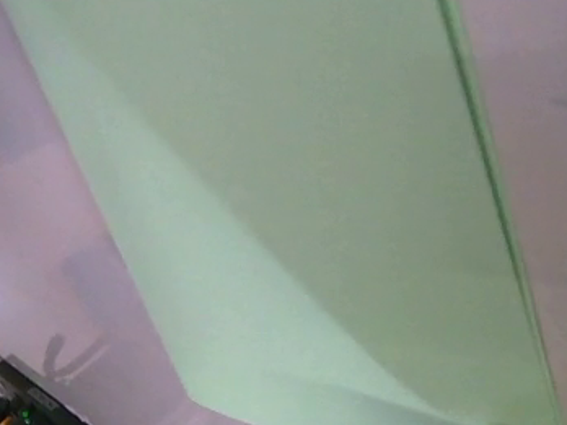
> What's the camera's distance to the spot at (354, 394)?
Approx. 12.0 centimeters.
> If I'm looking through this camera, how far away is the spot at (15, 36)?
Approx. 14.9 centimeters.
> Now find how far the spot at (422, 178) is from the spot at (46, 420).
Approx. 41.2 centimeters.
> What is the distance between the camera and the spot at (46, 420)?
Approx. 42.6 centimeters.
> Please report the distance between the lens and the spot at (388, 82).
Approx. 7.3 centimeters.
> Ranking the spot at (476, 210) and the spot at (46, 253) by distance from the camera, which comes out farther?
The spot at (46, 253).
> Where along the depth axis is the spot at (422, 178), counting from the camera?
Approx. 7.7 centimeters.
